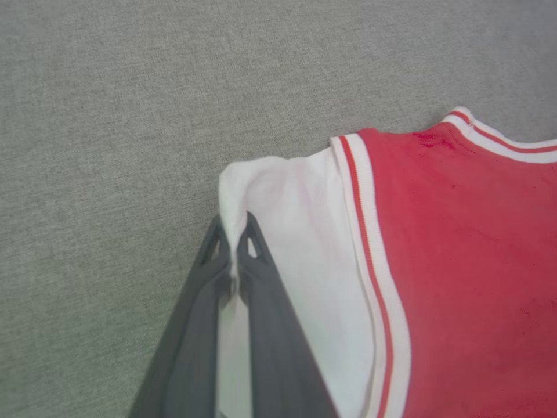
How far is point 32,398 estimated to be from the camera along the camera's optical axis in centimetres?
10.9

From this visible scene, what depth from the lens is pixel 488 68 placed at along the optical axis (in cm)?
22.5

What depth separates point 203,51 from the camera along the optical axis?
16.9 cm

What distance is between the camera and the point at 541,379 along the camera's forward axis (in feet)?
0.530

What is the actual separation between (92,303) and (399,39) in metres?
0.257

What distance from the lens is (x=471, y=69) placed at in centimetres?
22.0

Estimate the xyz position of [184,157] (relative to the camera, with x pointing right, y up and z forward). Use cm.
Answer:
(-5.1, 2.8, 14.9)

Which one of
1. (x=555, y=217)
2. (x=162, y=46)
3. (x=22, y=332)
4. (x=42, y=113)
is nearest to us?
(x=22, y=332)

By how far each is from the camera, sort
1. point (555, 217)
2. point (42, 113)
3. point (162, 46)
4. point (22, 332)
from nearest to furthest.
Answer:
point (22, 332) < point (42, 113) < point (162, 46) < point (555, 217)

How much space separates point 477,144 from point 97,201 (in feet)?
0.756

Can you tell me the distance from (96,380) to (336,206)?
5.64 inches

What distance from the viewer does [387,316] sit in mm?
153

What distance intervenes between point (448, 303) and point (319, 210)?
0.086 meters

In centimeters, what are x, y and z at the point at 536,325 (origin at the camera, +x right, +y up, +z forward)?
(14.8, -6.7, 17.2)

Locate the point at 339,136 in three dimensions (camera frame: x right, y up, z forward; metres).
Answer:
(0.036, 0.043, 0.173)

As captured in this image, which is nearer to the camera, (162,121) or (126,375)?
(126,375)

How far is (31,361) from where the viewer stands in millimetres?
111

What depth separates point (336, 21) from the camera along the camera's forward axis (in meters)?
0.201

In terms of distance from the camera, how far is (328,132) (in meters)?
0.173

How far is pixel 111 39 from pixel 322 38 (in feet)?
0.449

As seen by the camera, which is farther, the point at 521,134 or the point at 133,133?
the point at 521,134

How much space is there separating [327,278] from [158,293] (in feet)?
0.278
